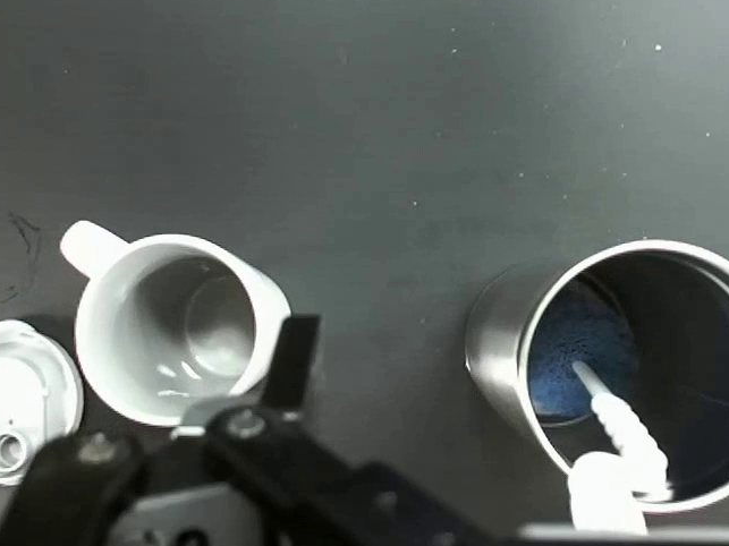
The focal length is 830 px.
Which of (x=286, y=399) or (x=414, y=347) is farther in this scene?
(x=414, y=347)

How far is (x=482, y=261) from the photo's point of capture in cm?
49.4

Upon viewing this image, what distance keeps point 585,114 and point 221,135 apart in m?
0.220

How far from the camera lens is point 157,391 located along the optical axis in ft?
1.343

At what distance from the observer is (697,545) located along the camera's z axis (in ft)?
0.313

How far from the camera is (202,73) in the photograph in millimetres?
510

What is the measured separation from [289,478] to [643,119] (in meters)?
0.441

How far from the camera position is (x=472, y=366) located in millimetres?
468

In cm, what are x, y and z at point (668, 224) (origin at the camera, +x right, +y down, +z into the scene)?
(18.0, -2.9, 48.5)

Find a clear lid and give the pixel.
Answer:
[5, 401]

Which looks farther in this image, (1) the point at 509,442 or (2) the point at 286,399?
(1) the point at 509,442

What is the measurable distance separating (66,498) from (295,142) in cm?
41.9

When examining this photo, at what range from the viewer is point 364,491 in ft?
0.311

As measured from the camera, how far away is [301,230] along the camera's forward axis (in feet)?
1.647

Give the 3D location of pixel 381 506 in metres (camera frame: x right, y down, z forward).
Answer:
(0.002, 0.026, 0.092)

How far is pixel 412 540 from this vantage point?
8.7 cm

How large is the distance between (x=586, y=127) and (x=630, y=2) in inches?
3.17

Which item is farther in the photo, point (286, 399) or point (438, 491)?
point (438, 491)
